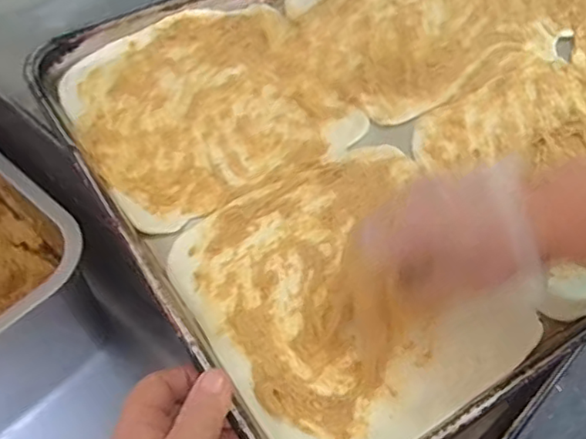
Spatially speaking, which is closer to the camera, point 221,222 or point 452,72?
point 221,222

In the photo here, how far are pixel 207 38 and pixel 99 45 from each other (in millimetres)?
83

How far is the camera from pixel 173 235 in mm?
414

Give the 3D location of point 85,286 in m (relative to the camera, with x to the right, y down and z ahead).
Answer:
(-0.190, 0.065, 0.595)

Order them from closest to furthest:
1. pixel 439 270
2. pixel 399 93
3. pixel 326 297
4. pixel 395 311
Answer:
pixel 439 270
pixel 395 311
pixel 326 297
pixel 399 93

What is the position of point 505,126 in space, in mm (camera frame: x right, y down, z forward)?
(167, -72, 458)

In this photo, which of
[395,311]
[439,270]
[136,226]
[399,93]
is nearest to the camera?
[439,270]

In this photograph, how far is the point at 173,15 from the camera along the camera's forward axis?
52.3 centimetres

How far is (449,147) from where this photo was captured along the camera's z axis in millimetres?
446

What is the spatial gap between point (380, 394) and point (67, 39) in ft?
1.18

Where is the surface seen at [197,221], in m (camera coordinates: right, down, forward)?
(-0.061, 0.003, 0.414)

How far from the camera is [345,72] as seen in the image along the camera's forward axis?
496 mm

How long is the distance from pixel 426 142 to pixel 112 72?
24.8 centimetres

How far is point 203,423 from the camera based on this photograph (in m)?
0.30

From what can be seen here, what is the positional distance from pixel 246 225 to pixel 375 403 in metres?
0.14

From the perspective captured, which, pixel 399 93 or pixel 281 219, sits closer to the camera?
pixel 281 219

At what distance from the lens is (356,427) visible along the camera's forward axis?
33.2 cm

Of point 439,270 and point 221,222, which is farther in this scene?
point 221,222

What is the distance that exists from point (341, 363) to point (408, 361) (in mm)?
40

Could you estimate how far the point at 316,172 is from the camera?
0.43 m

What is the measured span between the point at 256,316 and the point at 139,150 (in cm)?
15.9

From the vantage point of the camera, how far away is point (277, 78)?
49.3 centimetres

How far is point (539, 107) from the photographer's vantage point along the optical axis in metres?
0.47
